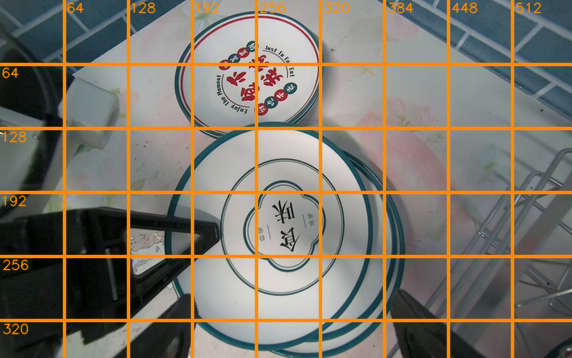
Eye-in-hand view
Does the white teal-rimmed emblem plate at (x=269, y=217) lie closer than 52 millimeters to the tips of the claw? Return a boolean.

false

